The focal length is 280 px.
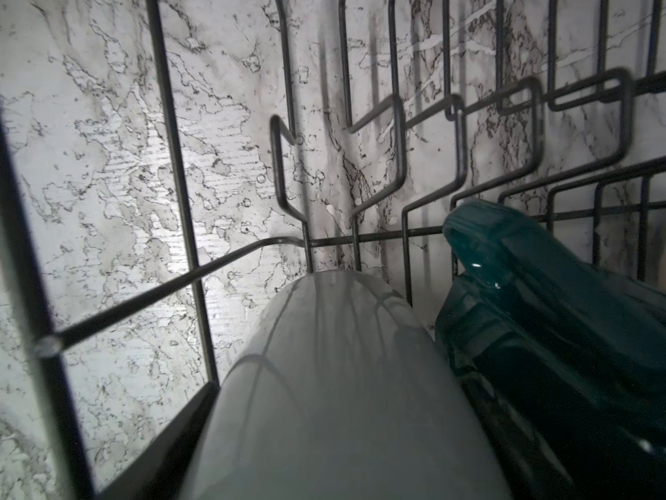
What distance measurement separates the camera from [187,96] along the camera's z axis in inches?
6.25

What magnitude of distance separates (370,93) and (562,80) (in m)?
0.113

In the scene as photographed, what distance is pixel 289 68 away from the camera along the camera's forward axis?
0.502 ft

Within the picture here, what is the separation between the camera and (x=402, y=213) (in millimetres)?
167

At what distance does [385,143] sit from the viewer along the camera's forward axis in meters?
0.163

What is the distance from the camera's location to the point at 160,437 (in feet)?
0.240

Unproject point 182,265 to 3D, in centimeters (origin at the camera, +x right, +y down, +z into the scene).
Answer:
(-9.2, 0.9, 17.3)

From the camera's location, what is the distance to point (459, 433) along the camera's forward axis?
6.2 centimetres

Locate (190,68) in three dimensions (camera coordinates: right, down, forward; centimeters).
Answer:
(-8.0, -9.6, 15.7)

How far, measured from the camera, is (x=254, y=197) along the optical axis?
6.59 inches

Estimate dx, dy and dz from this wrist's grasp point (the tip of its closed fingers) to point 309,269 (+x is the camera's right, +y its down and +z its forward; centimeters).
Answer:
(-1.7, -3.8, 7.4)

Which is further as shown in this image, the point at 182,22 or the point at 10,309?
the point at 10,309

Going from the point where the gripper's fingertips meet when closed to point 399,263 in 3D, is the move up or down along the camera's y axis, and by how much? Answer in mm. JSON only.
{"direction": "up", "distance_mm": 41}

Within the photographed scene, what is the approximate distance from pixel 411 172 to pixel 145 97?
158 mm

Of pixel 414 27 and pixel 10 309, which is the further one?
pixel 10 309

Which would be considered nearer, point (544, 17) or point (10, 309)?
point (544, 17)

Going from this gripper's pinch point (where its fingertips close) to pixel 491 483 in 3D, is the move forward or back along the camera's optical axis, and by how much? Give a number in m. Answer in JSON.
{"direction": "back", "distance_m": 0.040}

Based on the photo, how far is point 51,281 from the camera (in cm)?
17.3

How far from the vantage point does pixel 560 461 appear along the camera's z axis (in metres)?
0.075

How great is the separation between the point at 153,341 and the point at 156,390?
0.103 feet

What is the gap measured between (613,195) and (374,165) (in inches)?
5.84

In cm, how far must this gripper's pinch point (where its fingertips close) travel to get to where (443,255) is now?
11.0

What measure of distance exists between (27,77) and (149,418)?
7.92 inches

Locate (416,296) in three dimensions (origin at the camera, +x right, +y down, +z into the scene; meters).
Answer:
(0.053, 0.027, 0.176)

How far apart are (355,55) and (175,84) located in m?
0.104
